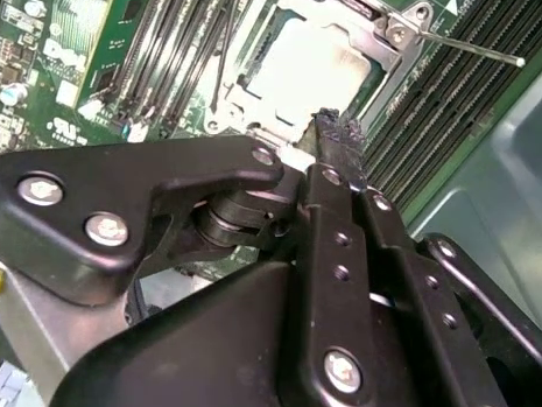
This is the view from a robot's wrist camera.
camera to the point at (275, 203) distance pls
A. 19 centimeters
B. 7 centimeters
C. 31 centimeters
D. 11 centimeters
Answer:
D
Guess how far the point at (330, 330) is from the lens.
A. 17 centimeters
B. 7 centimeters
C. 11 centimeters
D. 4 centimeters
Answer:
B
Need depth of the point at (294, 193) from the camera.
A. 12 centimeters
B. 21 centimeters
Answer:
A
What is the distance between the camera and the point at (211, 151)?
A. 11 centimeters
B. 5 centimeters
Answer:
A
